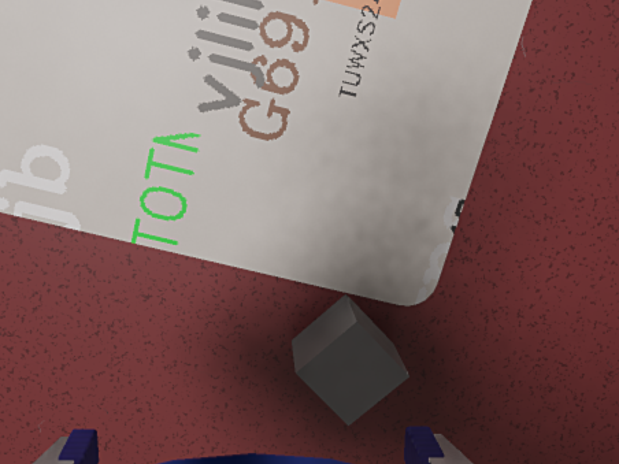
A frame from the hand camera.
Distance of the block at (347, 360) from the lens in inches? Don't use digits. nine inches
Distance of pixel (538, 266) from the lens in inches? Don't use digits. eleven inches
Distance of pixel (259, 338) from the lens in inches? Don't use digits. eleven inches
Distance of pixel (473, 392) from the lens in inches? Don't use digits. eleven inches
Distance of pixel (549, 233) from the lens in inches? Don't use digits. ten inches
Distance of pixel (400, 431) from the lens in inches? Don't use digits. eleven inches
